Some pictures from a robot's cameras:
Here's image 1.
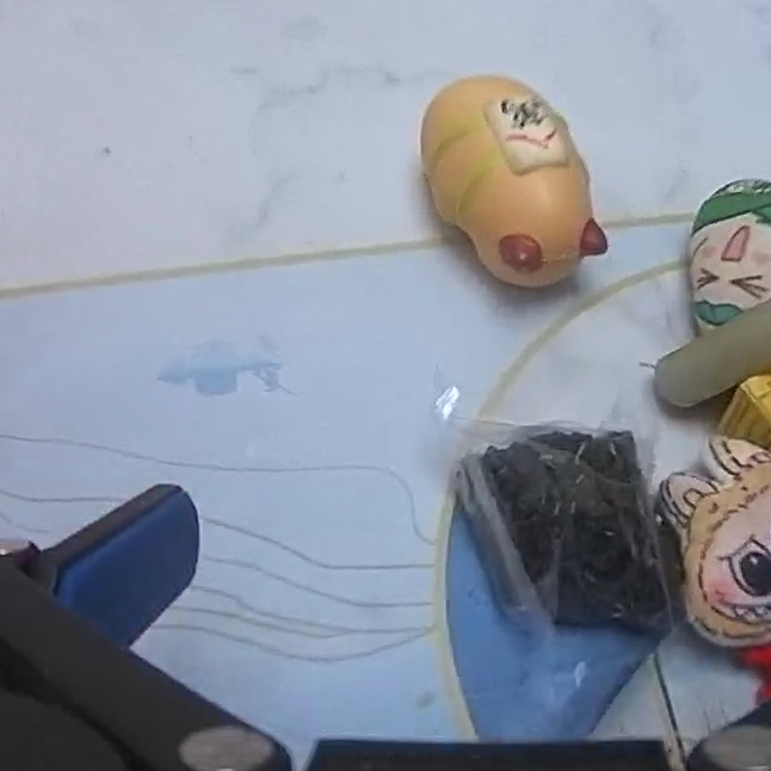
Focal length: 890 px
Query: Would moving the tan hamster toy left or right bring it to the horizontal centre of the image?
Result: left
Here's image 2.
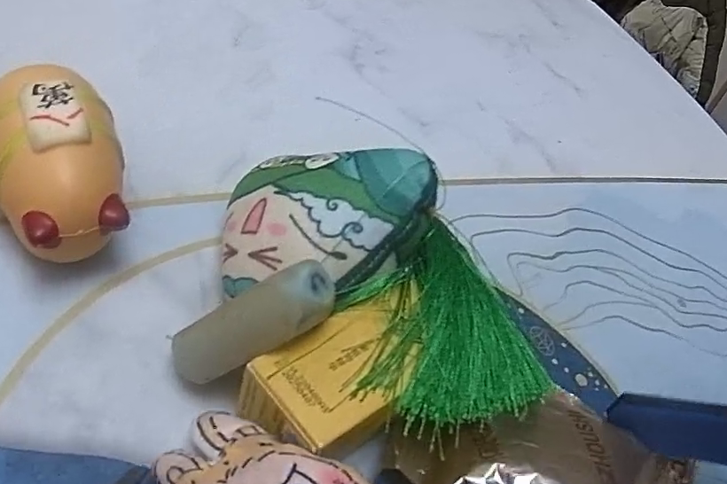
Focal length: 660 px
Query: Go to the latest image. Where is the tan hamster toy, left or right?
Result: left
